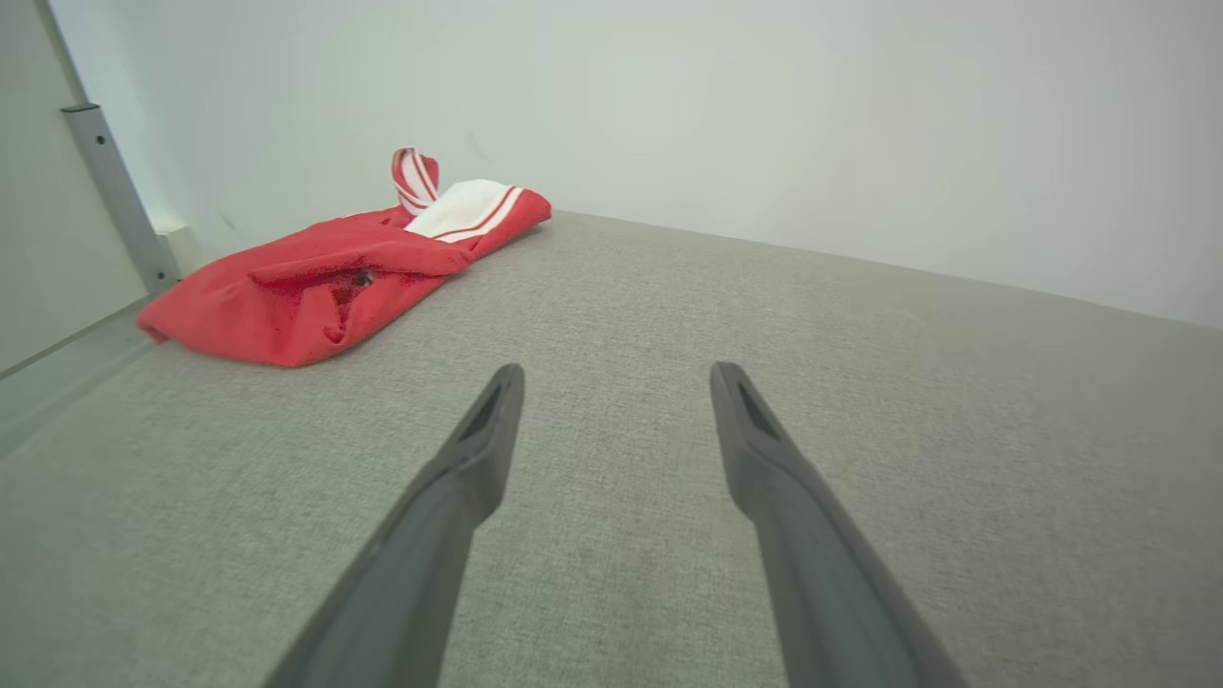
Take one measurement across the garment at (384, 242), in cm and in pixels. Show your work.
Physical size ≈ 25.8 cm
Edge pixels: (202, 352), (487, 181)
Size in the image = √((487 - 202)² + (352 - 181)²) = 332 px
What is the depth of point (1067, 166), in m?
0.54
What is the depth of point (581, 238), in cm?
42.6
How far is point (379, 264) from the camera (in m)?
0.30
